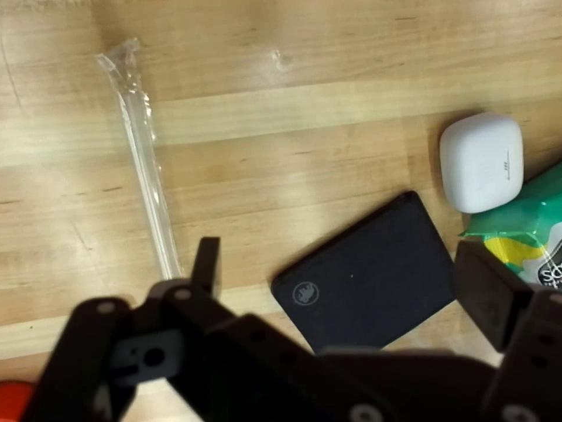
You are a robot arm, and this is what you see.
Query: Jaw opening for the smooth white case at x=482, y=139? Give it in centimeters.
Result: 4.9
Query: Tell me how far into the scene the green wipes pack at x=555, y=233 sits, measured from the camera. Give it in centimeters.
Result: 26.8
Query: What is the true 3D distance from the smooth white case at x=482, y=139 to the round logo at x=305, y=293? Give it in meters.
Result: 0.148
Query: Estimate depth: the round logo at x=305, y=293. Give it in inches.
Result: 11.7
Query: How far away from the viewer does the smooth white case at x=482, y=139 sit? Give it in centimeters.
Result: 25.6
